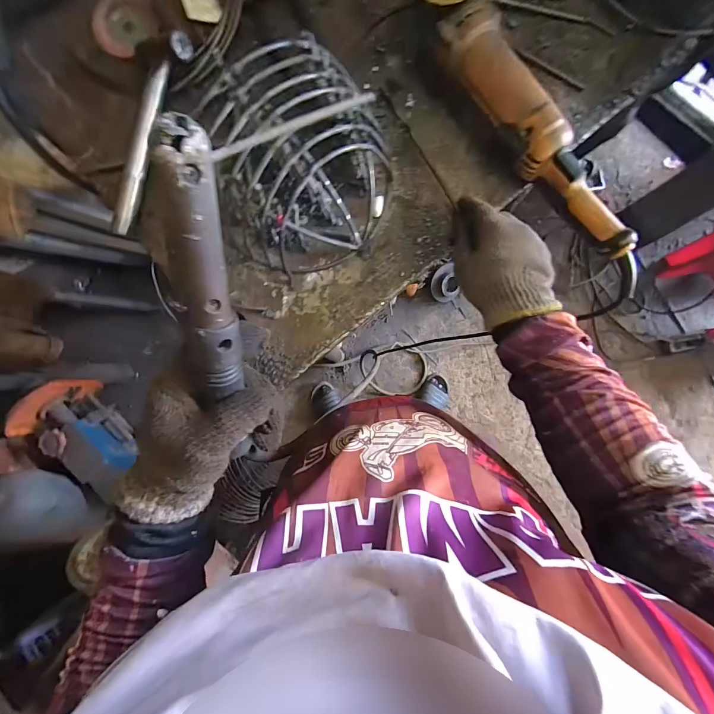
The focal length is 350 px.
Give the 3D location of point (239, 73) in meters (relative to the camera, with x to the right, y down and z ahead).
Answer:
(-0.111, -0.268, 0.327)

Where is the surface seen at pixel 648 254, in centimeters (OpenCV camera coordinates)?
(104.6, -36.7, 124.3)

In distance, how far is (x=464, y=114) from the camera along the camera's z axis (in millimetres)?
427

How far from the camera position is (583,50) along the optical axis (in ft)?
1.39

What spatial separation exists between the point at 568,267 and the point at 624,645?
1373 mm

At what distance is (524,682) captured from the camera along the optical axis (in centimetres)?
13.2

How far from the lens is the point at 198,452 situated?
235 mm

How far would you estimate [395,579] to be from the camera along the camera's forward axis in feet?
0.58

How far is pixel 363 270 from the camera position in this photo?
1.387ft

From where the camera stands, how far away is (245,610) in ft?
0.60

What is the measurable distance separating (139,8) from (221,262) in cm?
49.3

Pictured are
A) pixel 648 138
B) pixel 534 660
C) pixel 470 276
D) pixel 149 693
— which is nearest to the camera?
pixel 534 660

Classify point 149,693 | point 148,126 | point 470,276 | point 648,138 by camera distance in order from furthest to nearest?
1. point 648,138
2. point 148,126
3. point 470,276
4. point 149,693

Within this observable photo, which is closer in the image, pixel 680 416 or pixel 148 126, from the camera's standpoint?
pixel 148 126

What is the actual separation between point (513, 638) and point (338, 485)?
0.15 meters

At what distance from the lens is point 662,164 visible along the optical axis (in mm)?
1249

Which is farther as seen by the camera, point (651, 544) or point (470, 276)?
point (470, 276)

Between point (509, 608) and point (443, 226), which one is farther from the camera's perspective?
point (443, 226)

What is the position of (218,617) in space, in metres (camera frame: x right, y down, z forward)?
(-0.074, 0.138, 0.184)

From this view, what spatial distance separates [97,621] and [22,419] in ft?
3.04

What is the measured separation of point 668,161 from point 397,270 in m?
1.46

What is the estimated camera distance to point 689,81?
3.999 feet

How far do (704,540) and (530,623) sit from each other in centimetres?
16.5
